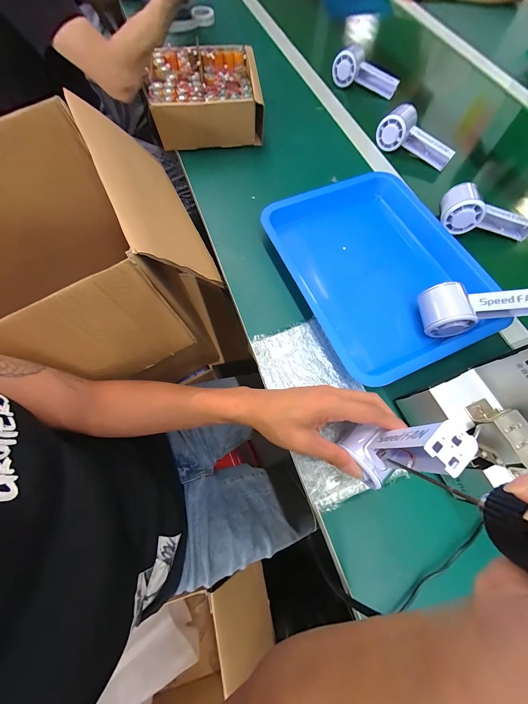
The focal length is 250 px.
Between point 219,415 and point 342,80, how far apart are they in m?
0.83

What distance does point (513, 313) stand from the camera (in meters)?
0.33

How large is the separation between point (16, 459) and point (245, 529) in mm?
358

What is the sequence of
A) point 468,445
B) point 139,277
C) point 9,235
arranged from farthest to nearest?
point 9,235
point 139,277
point 468,445

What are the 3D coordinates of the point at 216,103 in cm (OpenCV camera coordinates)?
(-8.5, -44.0, 44.1)

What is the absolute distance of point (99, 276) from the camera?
0.27m

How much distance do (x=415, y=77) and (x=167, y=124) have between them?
140.8cm

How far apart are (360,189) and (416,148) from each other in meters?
0.21

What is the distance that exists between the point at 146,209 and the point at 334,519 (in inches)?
30.36

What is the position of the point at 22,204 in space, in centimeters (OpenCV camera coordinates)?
(-46.7, -28.4, 48.2)

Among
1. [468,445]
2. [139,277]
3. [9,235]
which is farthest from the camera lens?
[9,235]

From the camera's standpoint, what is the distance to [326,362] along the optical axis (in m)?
0.35

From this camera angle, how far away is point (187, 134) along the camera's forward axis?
478 mm

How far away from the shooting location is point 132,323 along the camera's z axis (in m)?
0.34

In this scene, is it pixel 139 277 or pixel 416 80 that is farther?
pixel 416 80

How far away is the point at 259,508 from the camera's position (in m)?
0.47

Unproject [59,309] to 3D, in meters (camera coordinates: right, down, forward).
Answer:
(-0.232, -0.049, 0.284)

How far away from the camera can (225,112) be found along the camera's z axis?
450mm

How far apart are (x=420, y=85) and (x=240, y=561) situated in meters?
1.92

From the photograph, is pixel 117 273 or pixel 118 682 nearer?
pixel 117 273

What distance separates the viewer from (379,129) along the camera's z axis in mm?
511

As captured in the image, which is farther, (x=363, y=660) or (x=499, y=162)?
(x=499, y=162)

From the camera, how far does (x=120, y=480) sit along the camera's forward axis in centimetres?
34.9
